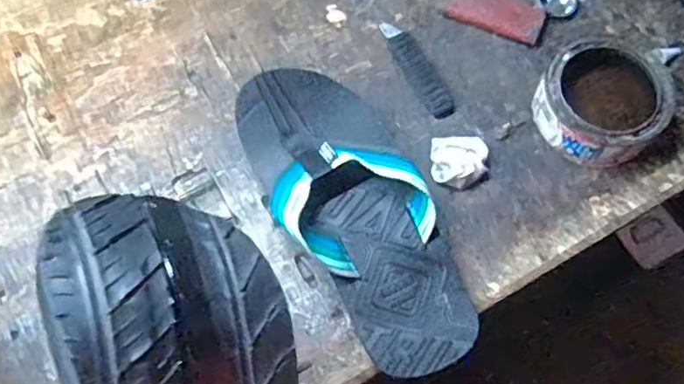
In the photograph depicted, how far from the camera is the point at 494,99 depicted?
1.773 feet

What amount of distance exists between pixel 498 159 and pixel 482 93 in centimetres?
6.7

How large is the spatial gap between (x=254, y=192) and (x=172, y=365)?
23.9 cm

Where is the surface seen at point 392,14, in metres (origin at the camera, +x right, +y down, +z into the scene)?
(0.049, -0.170, 0.582)

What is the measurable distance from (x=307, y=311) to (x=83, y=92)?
11.32 inches

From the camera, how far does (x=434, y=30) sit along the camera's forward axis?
0.574 meters

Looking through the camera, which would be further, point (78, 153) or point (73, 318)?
point (78, 153)

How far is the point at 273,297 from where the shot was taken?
0.319 metres

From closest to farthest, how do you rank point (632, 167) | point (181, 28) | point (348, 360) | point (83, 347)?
point (83, 347), point (348, 360), point (632, 167), point (181, 28)

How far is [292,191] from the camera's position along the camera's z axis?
0.446 metres

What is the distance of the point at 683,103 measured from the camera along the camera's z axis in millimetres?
532

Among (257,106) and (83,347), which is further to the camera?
(257,106)

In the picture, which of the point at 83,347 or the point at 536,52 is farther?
the point at 536,52

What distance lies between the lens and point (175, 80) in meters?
0.557

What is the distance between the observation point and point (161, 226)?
310 mm

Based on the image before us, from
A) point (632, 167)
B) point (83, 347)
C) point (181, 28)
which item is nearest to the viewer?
point (83, 347)

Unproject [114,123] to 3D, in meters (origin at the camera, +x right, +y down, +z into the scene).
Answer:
(-0.198, -0.060, 0.541)

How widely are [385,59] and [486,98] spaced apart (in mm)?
98

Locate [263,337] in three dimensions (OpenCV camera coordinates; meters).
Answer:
(-0.040, 0.074, 0.311)

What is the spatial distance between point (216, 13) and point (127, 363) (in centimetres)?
40.1

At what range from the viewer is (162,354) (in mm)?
282

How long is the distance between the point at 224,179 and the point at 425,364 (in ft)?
0.739

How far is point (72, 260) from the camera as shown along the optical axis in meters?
0.279
